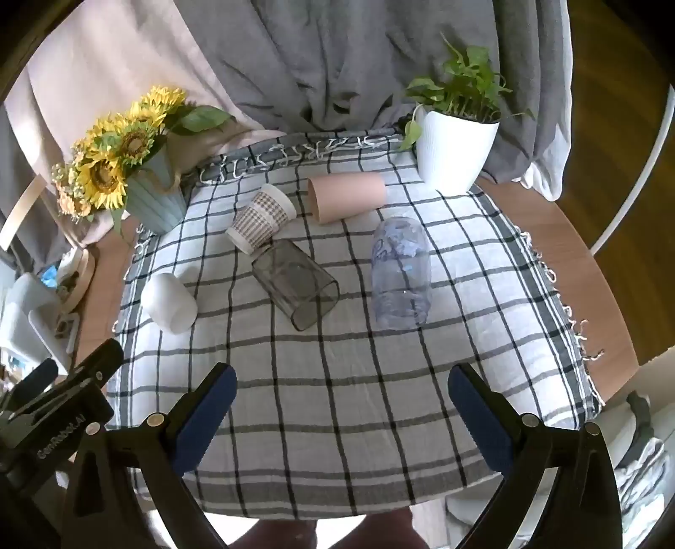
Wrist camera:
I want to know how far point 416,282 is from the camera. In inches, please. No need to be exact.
10
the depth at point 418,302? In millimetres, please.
254
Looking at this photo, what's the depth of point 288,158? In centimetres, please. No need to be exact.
48
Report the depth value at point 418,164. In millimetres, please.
434
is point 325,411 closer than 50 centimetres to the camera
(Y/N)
Y
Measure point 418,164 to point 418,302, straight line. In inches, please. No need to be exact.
12
